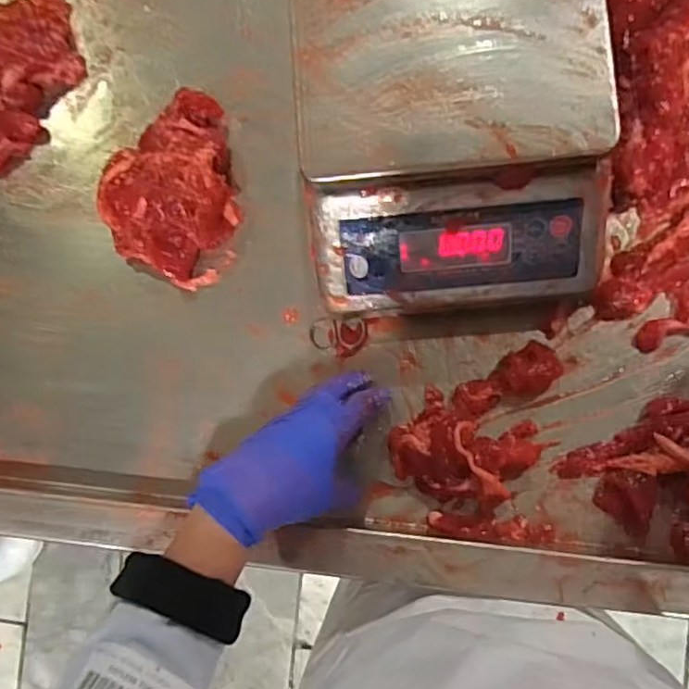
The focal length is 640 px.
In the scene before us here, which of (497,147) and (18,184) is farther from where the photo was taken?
(18,184)

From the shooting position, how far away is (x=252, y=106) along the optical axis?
2.060ft

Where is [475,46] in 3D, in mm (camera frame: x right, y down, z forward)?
(95, -204, 489)

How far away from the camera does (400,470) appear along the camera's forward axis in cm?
51.4

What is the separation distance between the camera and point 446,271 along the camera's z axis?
20.49 inches

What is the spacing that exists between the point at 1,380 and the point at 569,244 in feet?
1.62

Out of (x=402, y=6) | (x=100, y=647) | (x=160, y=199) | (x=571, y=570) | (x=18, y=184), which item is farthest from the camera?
(x=18, y=184)

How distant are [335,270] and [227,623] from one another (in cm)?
27.9

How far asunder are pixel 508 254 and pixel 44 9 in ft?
1.60

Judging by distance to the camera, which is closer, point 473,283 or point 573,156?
point 573,156

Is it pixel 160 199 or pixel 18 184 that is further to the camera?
pixel 18 184

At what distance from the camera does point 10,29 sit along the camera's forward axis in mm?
653

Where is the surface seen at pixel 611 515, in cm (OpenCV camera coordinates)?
(21.8, 14.0, 49.1)

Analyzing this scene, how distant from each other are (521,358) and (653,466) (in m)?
0.14

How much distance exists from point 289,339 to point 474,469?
0.20 m

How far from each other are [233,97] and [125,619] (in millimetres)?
469

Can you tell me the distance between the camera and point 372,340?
0.56m

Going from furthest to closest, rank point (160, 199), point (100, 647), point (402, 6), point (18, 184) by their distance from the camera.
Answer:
point (18, 184) → point (160, 199) → point (402, 6) → point (100, 647)

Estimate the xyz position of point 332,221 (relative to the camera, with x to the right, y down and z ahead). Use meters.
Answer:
(-0.006, -0.088, 0.509)

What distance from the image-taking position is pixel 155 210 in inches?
22.35

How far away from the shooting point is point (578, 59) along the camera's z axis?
478 mm

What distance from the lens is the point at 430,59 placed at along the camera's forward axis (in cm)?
49.0

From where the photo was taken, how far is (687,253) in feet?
1.75
